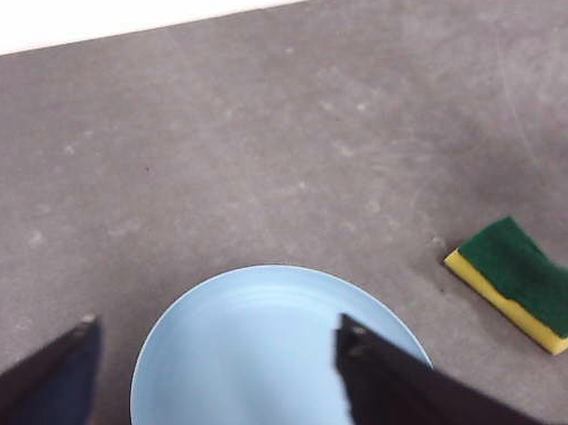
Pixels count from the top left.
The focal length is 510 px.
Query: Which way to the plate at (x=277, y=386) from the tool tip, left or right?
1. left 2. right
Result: 2
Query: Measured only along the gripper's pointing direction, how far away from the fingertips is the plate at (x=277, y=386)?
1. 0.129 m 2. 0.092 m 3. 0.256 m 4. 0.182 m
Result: 4
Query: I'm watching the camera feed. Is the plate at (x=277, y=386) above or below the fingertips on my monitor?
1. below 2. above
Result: 1
